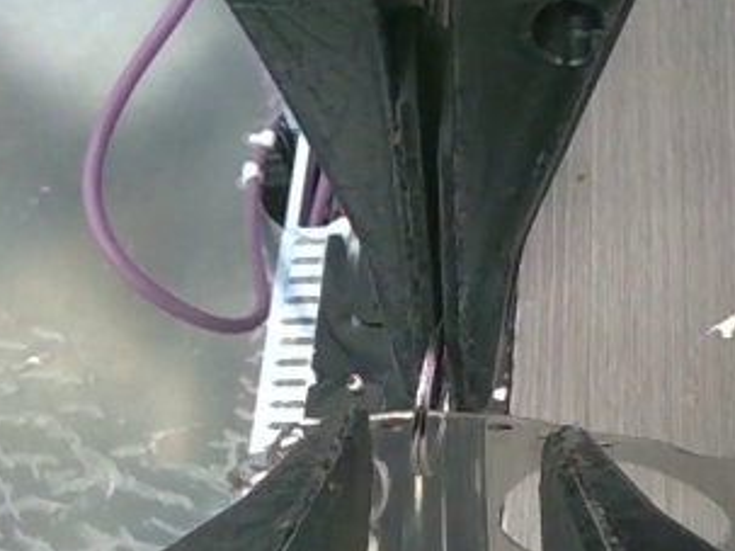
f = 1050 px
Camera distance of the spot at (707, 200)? ~49.3 centimeters
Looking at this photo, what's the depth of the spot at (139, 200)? ~60.7 centimeters
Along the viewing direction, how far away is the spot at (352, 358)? ~51.9 centimeters
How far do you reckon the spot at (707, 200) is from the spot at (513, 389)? ~13.1 centimeters
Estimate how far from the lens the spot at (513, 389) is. ~49.0 centimeters
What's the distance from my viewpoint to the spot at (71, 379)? ~57.3 centimeters
